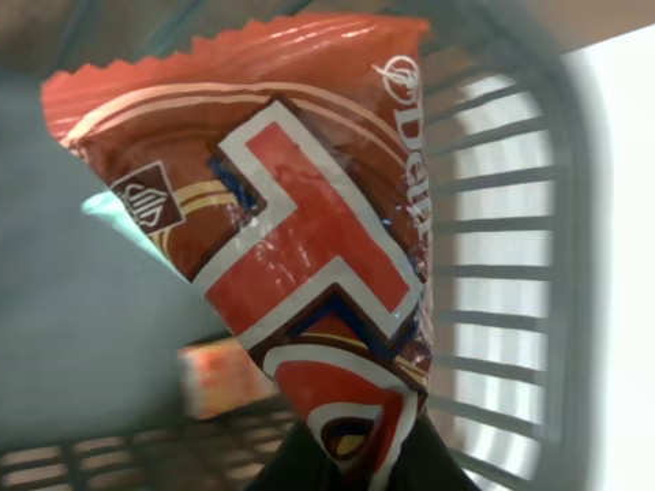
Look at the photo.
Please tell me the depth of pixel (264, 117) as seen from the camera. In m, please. About 0.07 metres from the camera.
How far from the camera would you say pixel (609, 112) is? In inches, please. Roughly 20 inches.
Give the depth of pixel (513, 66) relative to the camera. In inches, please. I'd say 10 inches.
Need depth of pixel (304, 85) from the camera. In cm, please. The camera is 7 centimetres from pixel (304, 85).
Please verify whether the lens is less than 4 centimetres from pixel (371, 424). no
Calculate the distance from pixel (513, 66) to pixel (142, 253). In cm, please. I'd say 28 centimetres.
